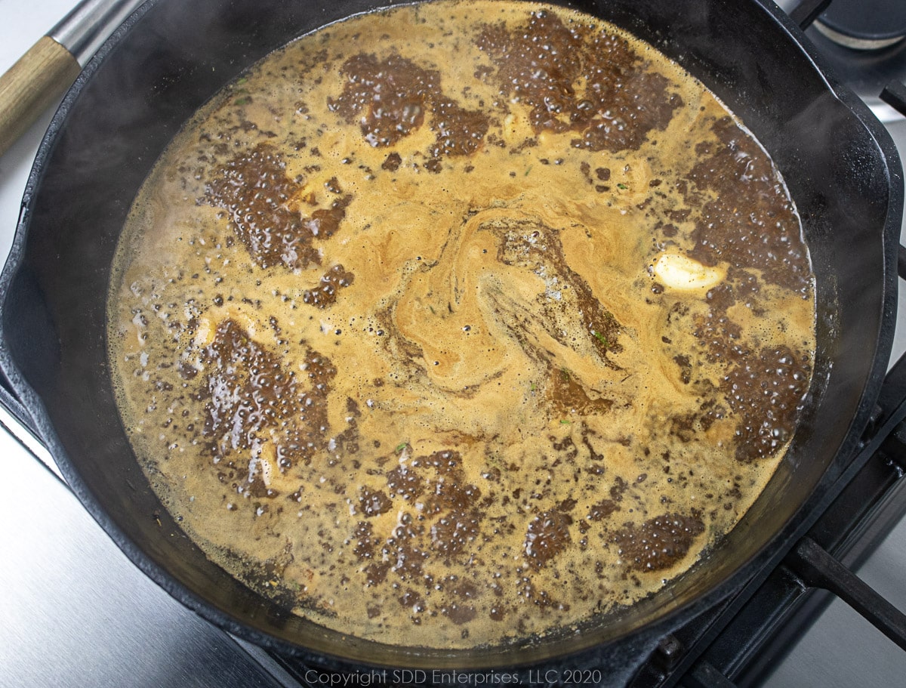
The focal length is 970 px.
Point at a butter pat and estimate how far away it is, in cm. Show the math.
Pixel: (687, 273)
Opposite edges: (653, 267), (725, 279)
Size in the image = √((725 - 653)² + (279 - 267)²) = 73 px
Actual size ≈ 2.7 cm
Depth = focal length · actual size / size in the image = 970 · 2.7 / 73 = 35.9 cm
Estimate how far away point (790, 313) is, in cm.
36.4
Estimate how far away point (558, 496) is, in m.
0.337
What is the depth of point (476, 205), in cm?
36.8
